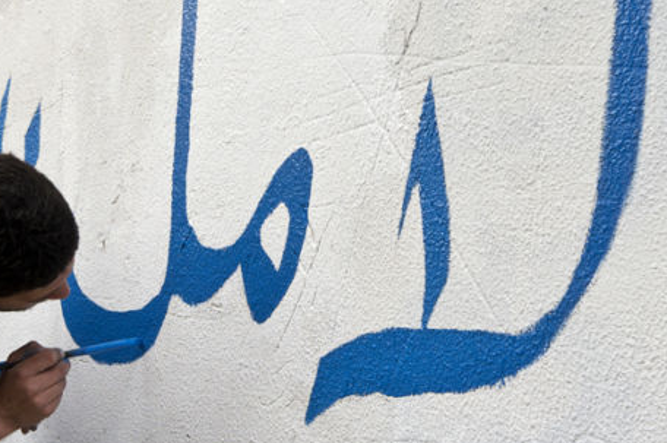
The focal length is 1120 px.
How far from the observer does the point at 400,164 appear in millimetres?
1428

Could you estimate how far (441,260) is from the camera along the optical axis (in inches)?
53.9

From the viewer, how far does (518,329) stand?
1278 mm

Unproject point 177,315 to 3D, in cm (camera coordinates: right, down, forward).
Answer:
(-26, 15, 184)

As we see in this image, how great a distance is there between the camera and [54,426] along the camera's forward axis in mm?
2163

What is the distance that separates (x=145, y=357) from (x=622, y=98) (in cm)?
103

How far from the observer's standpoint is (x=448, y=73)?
53.9 inches

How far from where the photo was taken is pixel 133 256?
1.96 meters

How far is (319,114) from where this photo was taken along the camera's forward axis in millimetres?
1563

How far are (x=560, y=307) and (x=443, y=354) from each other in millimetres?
186

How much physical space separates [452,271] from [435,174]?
0.40 ft

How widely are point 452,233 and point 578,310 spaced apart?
199 millimetres

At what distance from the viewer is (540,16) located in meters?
1.26

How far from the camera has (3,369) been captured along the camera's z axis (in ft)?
5.97

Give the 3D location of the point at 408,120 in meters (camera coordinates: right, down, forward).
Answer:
(0.09, -0.13, 1.42)

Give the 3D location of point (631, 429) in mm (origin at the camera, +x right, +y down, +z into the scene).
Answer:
(295, 207, 1161)

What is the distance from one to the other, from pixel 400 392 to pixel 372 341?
82mm

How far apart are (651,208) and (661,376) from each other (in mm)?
165
